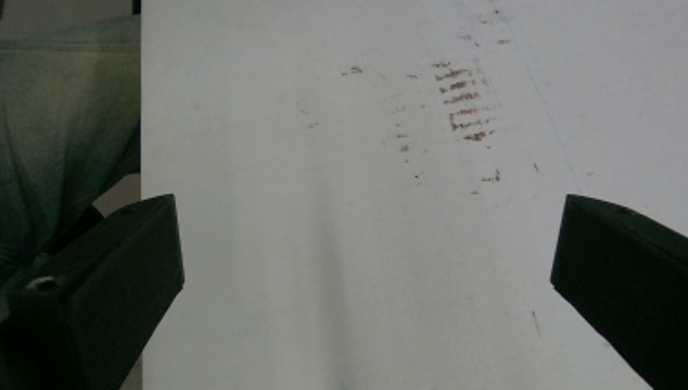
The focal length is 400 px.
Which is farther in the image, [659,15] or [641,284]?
[659,15]

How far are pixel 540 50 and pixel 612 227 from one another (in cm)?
29.6

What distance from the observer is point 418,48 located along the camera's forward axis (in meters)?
0.319

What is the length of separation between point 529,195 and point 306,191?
0.155 m

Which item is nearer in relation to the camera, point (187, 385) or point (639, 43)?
point (187, 385)

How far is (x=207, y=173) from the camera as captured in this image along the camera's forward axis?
0.271m

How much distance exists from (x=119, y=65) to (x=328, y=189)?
298 millimetres

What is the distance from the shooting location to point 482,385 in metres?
0.237

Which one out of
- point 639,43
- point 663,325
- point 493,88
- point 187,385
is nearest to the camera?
point 663,325

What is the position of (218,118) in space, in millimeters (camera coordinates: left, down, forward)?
(91, -56, 285)

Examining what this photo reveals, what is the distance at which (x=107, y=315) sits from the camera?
64 millimetres

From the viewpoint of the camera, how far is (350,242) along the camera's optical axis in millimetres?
261

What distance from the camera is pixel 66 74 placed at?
395 mm

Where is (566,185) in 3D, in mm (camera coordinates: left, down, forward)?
(-157, -7, 286)

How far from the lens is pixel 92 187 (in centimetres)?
44.3

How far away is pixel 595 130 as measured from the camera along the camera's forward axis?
304 millimetres

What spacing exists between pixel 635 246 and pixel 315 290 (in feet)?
0.640
